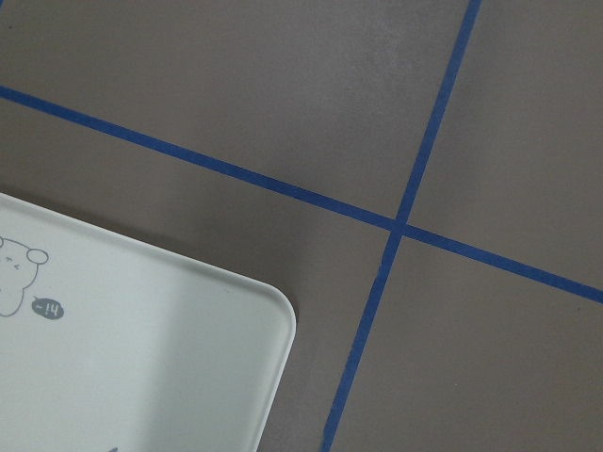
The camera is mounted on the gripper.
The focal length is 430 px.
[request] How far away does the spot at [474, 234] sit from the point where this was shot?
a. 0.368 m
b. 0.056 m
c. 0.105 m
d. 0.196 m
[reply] a
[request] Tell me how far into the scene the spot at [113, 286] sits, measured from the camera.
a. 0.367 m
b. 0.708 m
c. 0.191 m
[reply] a
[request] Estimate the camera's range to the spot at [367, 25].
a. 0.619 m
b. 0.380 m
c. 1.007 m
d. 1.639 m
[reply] b
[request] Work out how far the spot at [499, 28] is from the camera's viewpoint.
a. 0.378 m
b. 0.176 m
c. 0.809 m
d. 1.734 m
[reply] a
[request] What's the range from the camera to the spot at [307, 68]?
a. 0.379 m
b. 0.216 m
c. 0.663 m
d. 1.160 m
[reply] a
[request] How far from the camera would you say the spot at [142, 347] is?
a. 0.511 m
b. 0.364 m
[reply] b
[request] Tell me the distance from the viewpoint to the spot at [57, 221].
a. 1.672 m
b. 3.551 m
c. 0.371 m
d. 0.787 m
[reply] c
